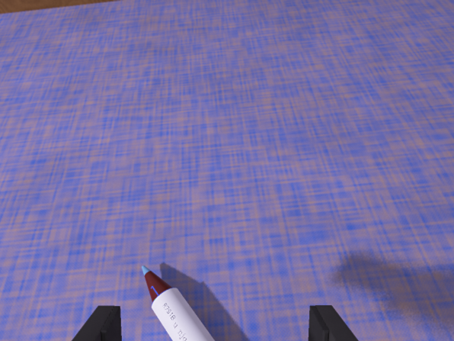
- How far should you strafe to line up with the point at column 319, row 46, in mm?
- Right by 110 mm.
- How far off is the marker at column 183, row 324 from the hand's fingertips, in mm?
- 80 mm.
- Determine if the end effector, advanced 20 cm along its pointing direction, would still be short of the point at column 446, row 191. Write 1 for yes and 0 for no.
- 0
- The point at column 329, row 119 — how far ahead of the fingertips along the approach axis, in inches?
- 7.9 in.
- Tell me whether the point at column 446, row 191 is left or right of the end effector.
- Right.
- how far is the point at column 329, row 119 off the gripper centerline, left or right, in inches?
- Right by 3.9 in.
